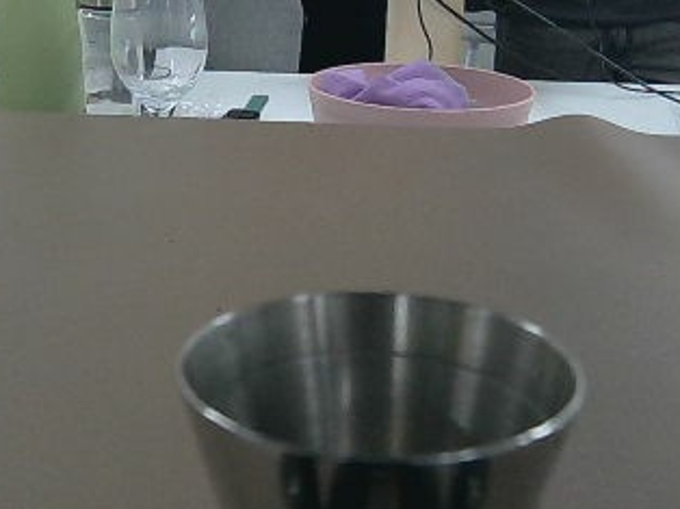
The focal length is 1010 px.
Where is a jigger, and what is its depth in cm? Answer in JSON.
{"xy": [380, 432], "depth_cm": 16.9}
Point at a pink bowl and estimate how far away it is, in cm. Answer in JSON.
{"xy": [499, 87], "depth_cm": 91.9}
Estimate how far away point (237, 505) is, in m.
0.139
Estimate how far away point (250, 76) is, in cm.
137.4
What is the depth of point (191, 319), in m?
0.403
